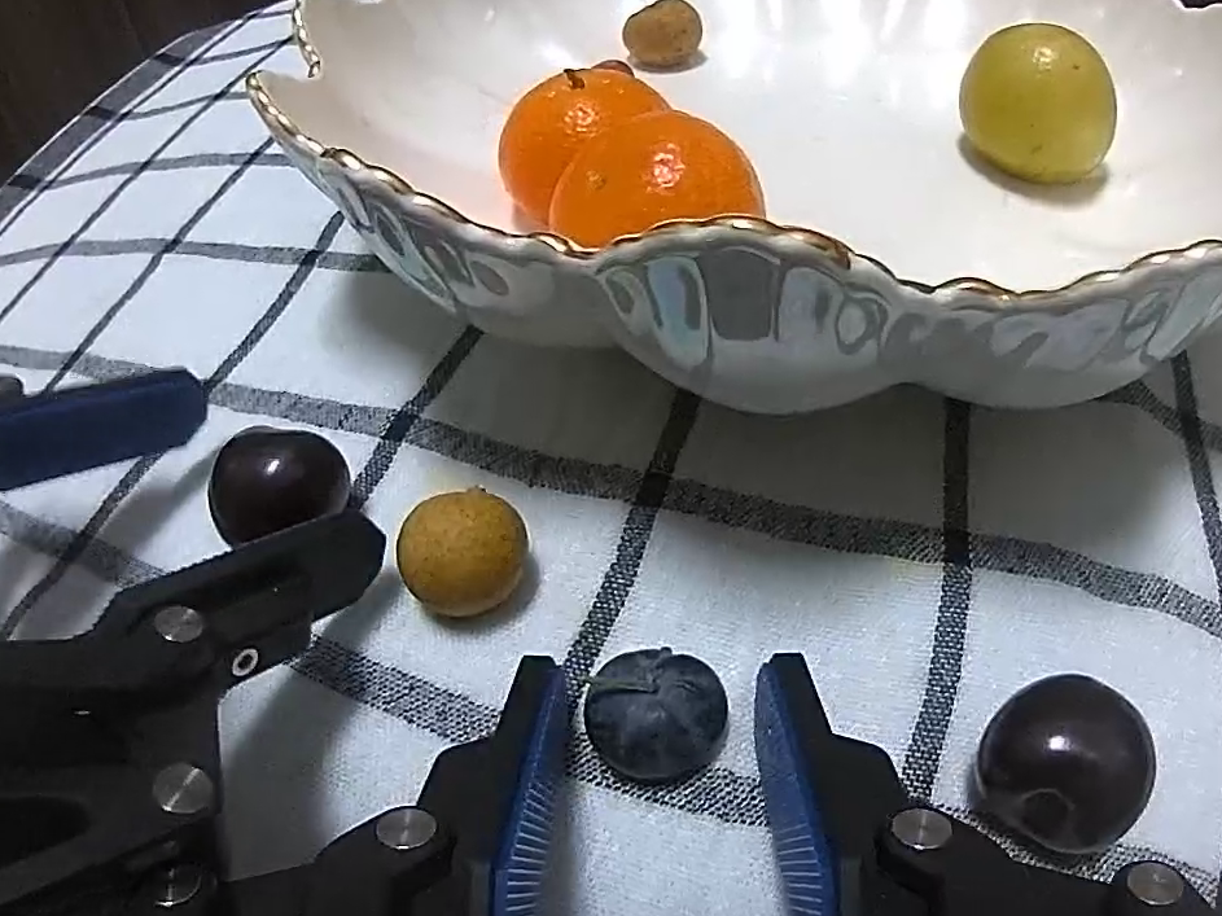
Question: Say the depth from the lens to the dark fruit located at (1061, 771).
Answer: About 0.096 metres.

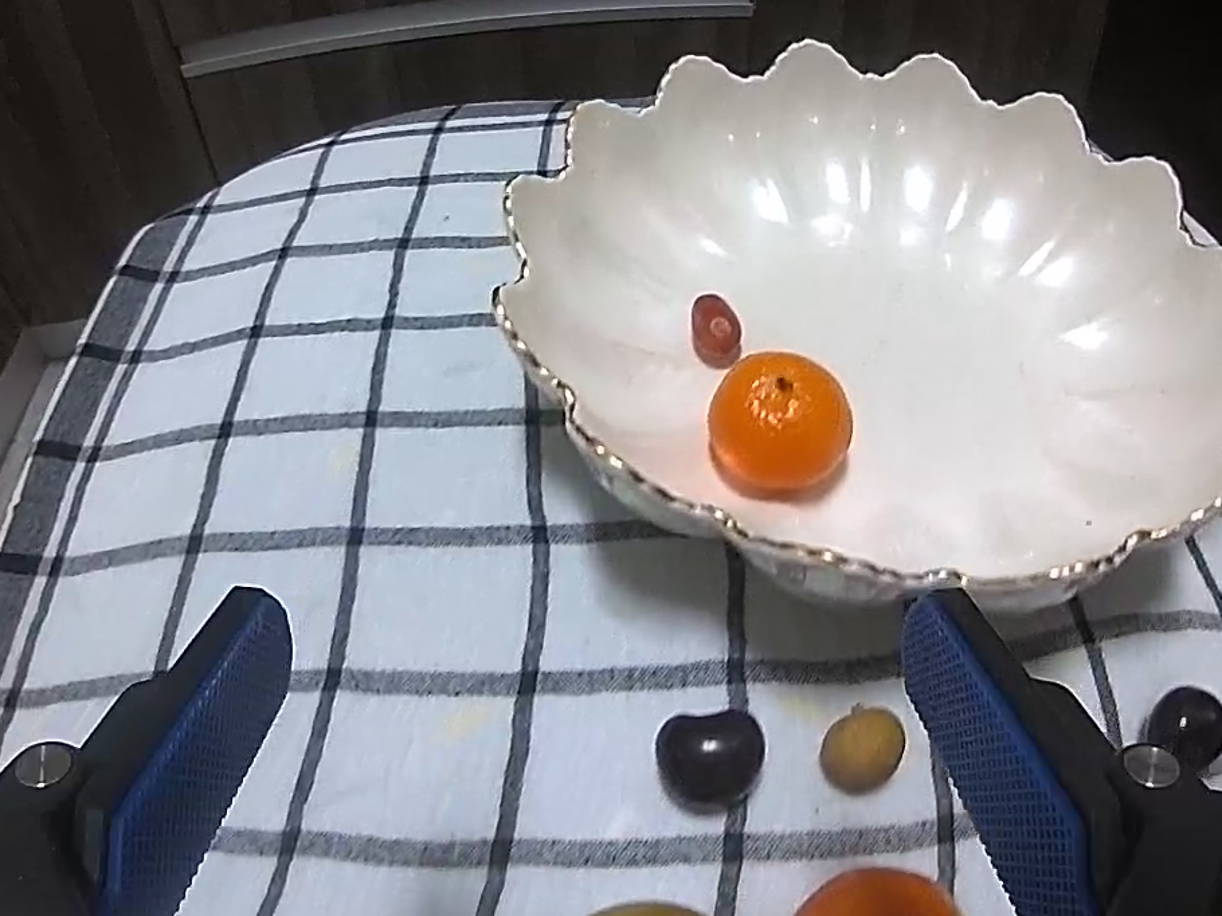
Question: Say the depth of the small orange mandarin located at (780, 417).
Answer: About 0.249 metres.

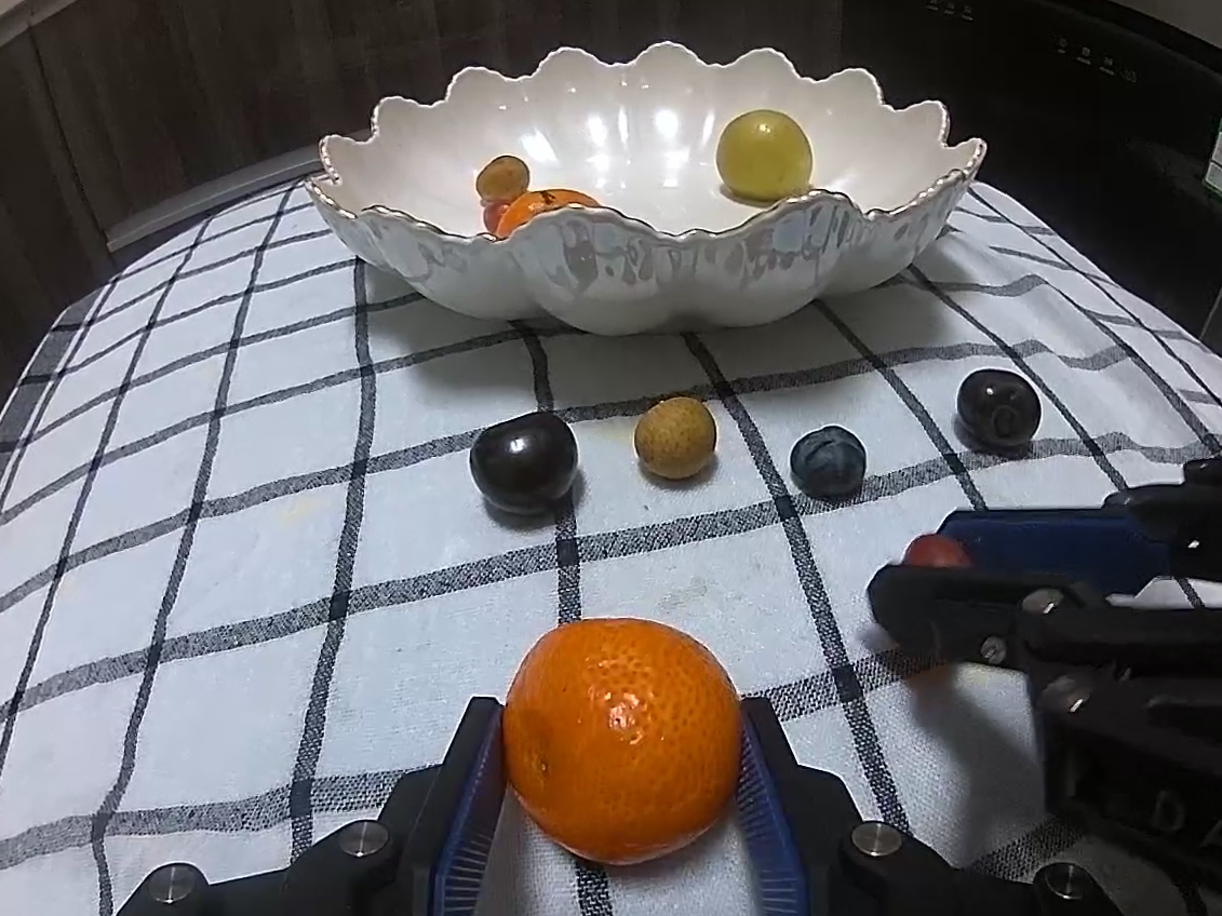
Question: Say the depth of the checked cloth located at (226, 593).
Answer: About 0.168 metres.

